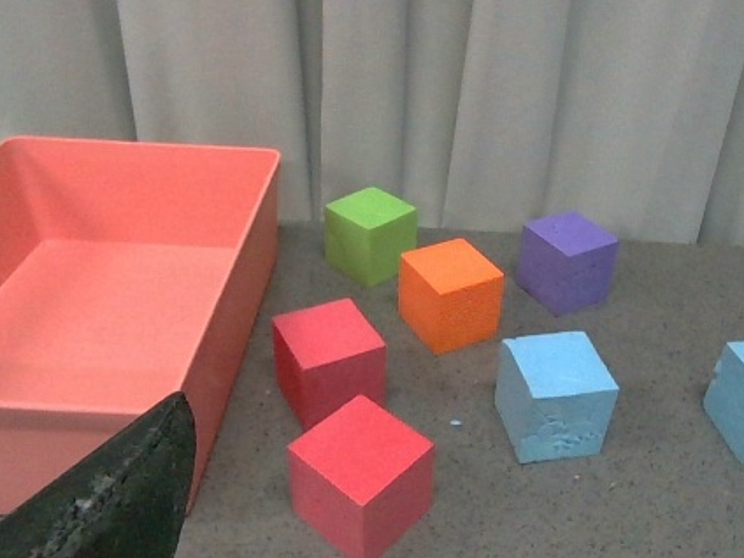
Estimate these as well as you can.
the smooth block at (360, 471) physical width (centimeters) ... 8.1
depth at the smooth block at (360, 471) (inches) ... 14.8
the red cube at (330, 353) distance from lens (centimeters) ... 45.6
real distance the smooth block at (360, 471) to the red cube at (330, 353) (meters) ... 0.101
